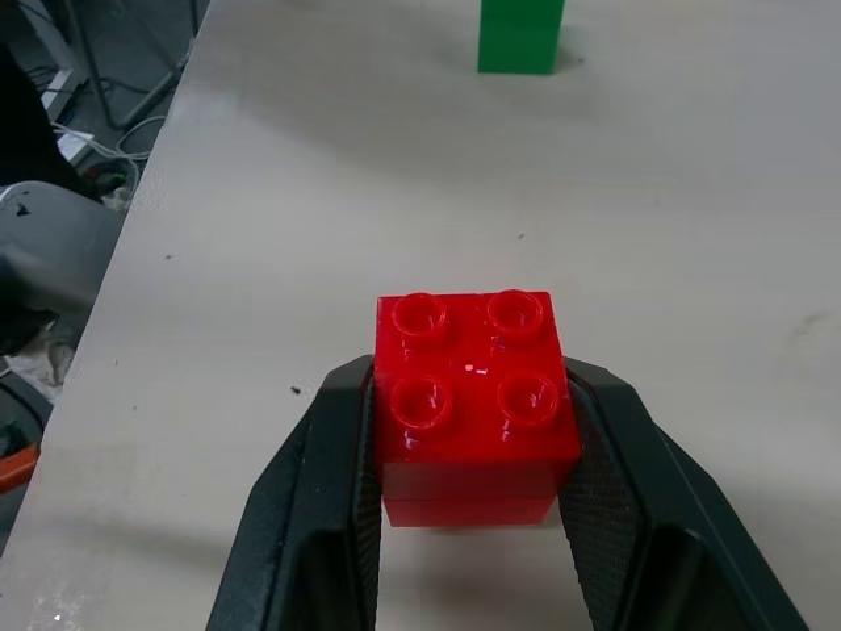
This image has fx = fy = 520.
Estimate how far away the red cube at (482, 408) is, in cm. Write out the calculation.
Real size ≈ 2.9 cm
Edge pixels: (378, 413), (571, 405)
Size in pixels = √((571 − 378)² + (413 − 405)²) = 193 px
Depth = focal length × real size ÷ size in pixels = 520 × 2.9 ÷ 193 = 7.8 cm
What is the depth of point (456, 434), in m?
0.077
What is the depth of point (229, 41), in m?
0.232
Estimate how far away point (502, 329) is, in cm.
8.2
